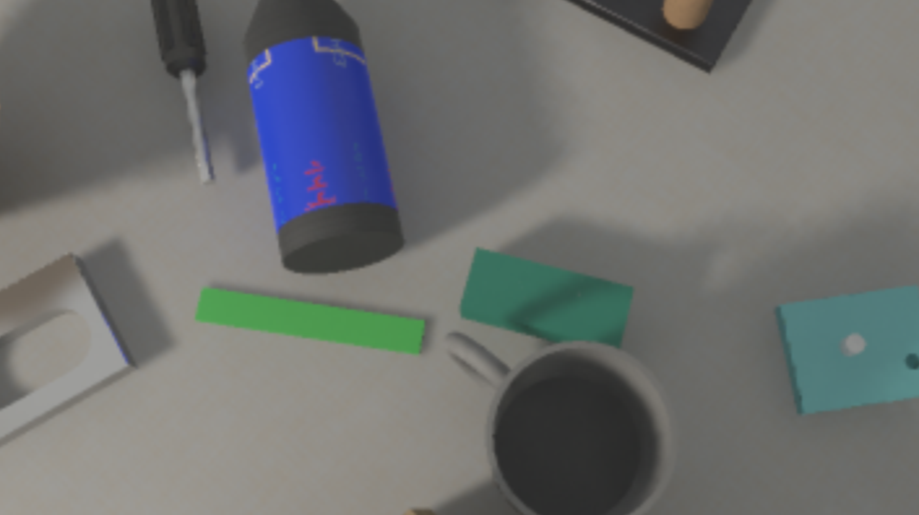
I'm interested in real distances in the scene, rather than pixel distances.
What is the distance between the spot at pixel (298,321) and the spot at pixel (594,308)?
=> 15 cm
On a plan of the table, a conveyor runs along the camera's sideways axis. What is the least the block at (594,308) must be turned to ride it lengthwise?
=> 15°
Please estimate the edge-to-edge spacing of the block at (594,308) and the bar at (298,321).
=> 2 cm
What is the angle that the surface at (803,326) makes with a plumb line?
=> 90°
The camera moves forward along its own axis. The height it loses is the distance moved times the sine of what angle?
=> 74°
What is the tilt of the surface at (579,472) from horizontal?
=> 0°
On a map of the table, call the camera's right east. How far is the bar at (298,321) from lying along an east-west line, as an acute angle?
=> 9°
